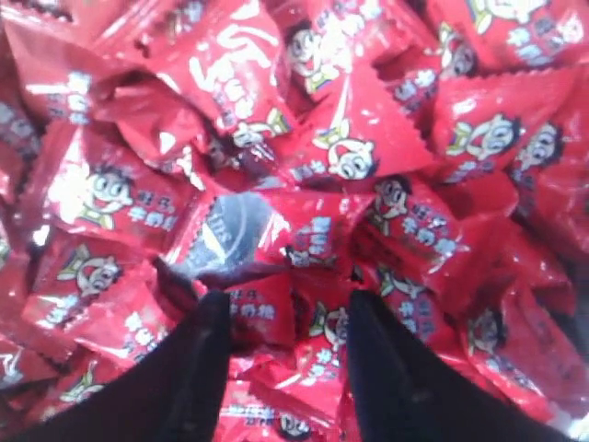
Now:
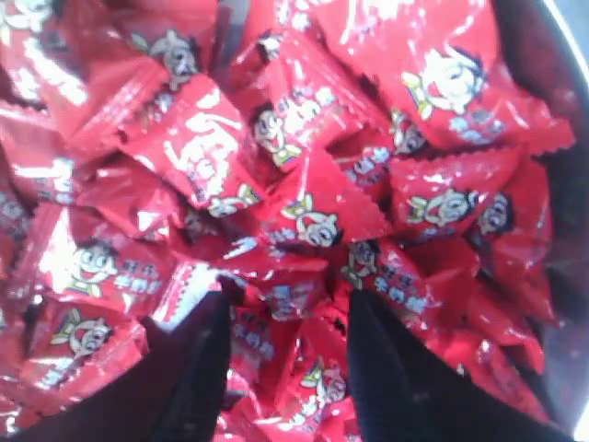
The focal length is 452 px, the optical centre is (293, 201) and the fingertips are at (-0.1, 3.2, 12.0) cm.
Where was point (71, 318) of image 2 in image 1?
[79, 254]
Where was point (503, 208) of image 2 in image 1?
[551, 139]
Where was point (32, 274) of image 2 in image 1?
[41, 200]
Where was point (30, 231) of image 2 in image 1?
[41, 151]
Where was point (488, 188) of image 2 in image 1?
[538, 115]
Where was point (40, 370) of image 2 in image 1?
[45, 307]
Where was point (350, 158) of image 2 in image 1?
[391, 82]
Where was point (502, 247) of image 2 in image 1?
[545, 181]
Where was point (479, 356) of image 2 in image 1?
[510, 299]
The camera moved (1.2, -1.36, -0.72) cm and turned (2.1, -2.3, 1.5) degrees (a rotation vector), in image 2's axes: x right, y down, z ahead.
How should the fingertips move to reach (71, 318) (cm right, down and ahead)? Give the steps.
Match in image 1: (79, 254)
Lens distortion: small
Corrected for the turn = (79, 254) rotated by (-2.1, 2.3, -1.5) degrees = (101, 275)
Disparity in y = 275 − 318 = -43 px
Pixels from centre = 275 − 201 = 74 px
Depth = (focal length × move down − pixels from centre × move ahead) / disparity = (452 × (-1.36) − 74 × (-0.72)) / (-43) = (-614.72 − (-53.28)) / (-43) = -561.44 / (-43) = 13.1 cm
Right of the camera = (x − centre x) × depth / focal length = (71 − 293) × 13.1 / 452 = -6.4 cm
Down from the camera = (y − centre y) × depth / focal length = (318 − 201) × 13.1 / 452 = 3.4 cm
From the fingertips = (right, down, depth) − fingertips = (-6.4, 3.4, 13.1) − (-0.1, 3.2, 12.0) = (-6.3, 0.2, 1.1) cm
Between the fingers? no
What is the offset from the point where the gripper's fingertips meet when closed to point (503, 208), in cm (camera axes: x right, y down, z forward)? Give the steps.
Match in image 1: (551, 139)
Lens distortion: small
Corrected for the turn = (551, 139) rotated by (-2.1, 2.3, -1.5) degrees = (573, 147)
Disparity in x = 573 − 503 = 70 px
Pixels from centre = 573 − 293 = 280 px
Depth = (focal length × move right − pixels from centre × move ahead) / disparity = (452 × 1.2 − 280 × (-0.72)) / 70 = (542.4 − (-201.6)) / 70 = 744 / 70 = 10.6 cm
Right of the camera = (x − centre x) × depth / focal length = (503 − 293) × 10.6 / 452 = 4.9 cm
Down from the camera = (y − centre y) × depth / focal length = (208 − 201) × 10.6 / 452 = 0.2 cm
From the fingertips = (right, down, depth) − fingertips = (4.9, 0.2, 10.6) − (-0.1, 3.2, 12.0) = (5.0, -3.0, -1.4) cm
Between the fingers? no
